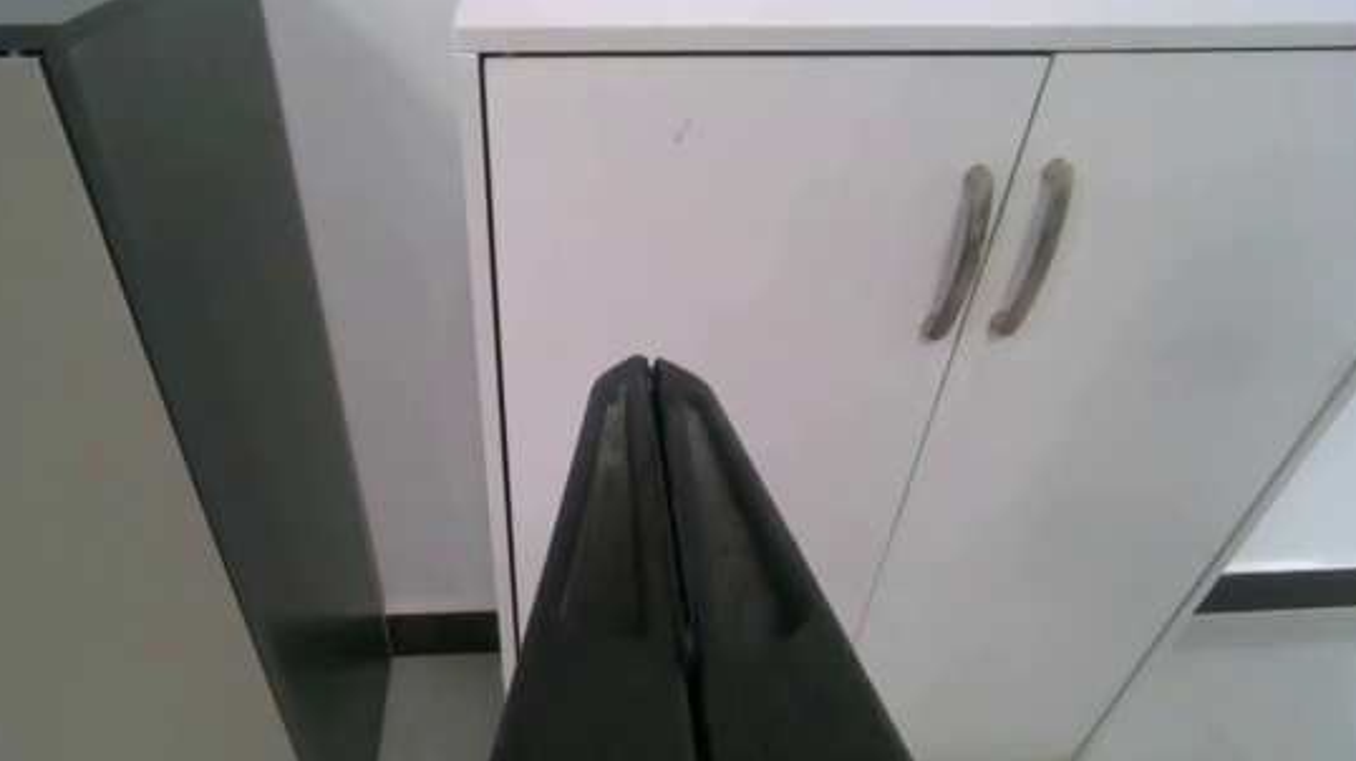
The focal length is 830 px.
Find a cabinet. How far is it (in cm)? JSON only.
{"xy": [764, 260], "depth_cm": 37.5}
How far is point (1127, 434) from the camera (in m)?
0.457
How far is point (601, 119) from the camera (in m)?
0.329
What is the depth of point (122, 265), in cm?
36.2
